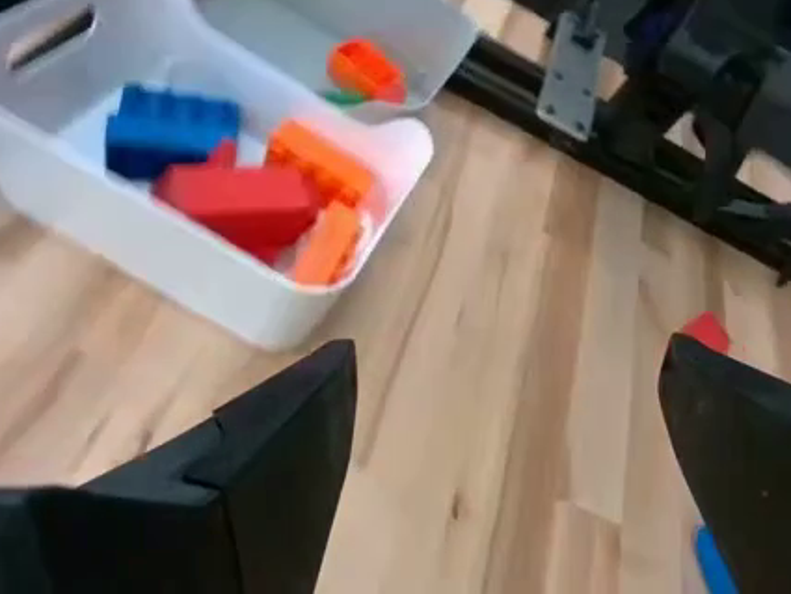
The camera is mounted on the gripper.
fingertips to the white tray at (203,243) along approach axis: 14 cm
